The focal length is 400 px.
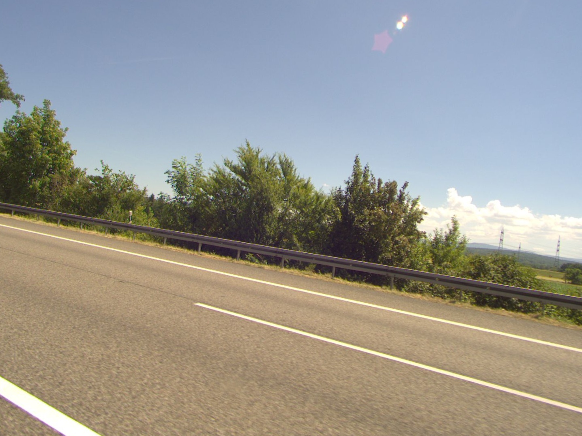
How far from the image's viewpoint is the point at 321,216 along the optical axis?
18.2 metres

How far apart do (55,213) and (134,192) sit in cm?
611

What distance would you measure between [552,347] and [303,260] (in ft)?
25.8

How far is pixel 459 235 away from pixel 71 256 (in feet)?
47.7

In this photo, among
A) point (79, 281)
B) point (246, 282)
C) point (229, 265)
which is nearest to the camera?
point (79, 281)

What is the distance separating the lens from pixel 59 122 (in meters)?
28.7

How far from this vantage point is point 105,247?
13870mm

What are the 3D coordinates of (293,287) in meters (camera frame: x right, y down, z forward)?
(0.06, 1.75, 10.42)

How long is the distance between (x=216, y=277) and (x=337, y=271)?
264 inches

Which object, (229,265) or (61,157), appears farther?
(61,157)

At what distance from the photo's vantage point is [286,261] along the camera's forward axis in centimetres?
1779

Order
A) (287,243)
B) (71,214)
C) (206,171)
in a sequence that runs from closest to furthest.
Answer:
(287,243) < (206,171) < (71,214)

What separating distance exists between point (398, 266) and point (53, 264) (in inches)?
449

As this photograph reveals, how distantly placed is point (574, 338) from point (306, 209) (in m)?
12.5

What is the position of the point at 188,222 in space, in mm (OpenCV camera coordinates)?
(-5054, 192, 19410)

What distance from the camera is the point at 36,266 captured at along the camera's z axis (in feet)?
27.5

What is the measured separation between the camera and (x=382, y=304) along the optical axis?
32.2 ft

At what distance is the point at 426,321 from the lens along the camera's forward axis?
27.4ft

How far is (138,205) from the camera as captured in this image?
24434 millimetres

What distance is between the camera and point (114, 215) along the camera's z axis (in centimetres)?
2312

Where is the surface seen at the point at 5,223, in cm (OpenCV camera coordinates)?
(-1368, 27, 1837)

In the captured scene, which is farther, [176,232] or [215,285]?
[176,232]

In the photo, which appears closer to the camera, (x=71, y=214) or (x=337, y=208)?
(x=337, y=208)
